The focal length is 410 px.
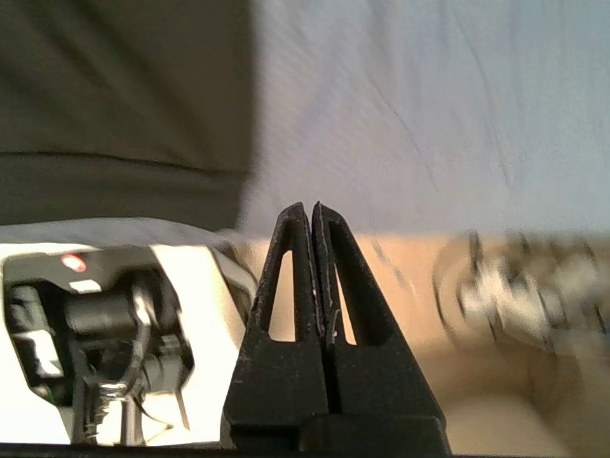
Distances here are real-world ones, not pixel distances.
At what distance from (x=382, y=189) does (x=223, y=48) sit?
0.556ft

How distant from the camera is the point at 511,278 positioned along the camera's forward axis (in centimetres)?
100.6

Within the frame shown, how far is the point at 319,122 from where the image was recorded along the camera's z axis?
0.317m

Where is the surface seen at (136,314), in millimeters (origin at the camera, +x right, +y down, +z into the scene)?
(-327, 166, 777)

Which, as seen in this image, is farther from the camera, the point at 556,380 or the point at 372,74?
the point at 556,380

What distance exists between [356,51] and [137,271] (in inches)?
24.24

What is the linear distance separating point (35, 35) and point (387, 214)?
30.2cm

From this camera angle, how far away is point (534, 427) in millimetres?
1021

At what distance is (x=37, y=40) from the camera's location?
269 mm

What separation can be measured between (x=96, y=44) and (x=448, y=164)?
28.4 cm

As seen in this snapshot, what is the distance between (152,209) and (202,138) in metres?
0.076

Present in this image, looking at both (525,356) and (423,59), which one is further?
(525,356)

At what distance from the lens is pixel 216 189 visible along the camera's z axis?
12.69 inches

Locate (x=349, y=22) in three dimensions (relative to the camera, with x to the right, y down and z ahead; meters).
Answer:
(0.031, -0.144, 0.292)

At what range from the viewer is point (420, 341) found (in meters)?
1.083

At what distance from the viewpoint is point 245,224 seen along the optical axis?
1.160 feet

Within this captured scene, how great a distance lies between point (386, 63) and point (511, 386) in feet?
3.608

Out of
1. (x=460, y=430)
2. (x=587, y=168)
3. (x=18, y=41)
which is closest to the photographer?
(x=18, y=41)

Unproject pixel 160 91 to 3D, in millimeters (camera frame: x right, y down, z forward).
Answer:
(-105, -99, 291)

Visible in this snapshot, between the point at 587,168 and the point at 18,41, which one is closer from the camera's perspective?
the point at 18,41

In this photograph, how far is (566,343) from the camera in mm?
1119

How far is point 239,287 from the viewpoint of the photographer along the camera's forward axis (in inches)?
30.33

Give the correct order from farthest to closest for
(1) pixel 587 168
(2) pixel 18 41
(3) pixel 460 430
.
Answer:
1. (3) pixel 460 430
2. (1) pixel 587 168
3. (2) pixel 18 41
